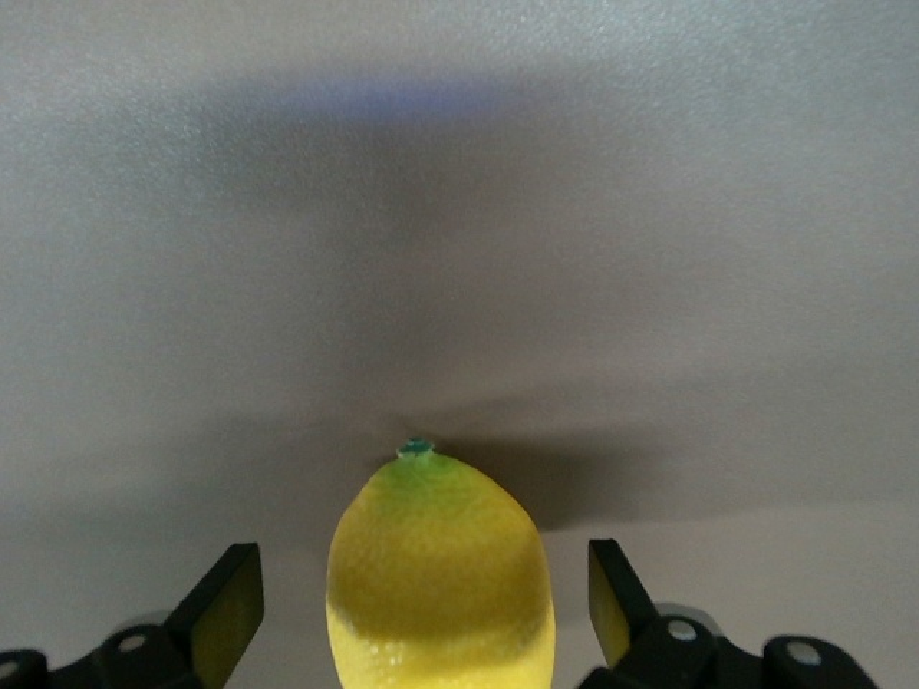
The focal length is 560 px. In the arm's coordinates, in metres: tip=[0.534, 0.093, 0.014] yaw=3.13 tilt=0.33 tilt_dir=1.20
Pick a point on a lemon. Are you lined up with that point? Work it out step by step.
Lemon: pixel (438, 594)
Spot straight below the gripper: (426, 548)
Gap right in the image ~ 0.009 m
Gap up in the image ~ 0.019 m (as if seen from straight overhead; perspective puts the point's pixel below the landing spot)
Image right, in the arm's axes = (cos(yaw), sin(yaw)) = (cos(3.13), sin(3.13)) = (-1.000, 0.012)
Image up, in the arm's axes = (-sin(yaw), cos(yaw)) = (-0.012, -1.000)
Move = gap right * image right + gap up * image up = 0.009 * (-1.000, 0.012) + 0.019 * (-0.012, -1.000) = (-0.009, -0.019) m
Target = tip + move = (0.534, 0.093) + (-0.009, -0.019) = (0.525, 0.074) m
Length of the move = sqrt((-0.009)**2 + (-0.019)**2) = 0.021 m
Lined up (within 0.02 m)? 0.021 >= 0.02, so no
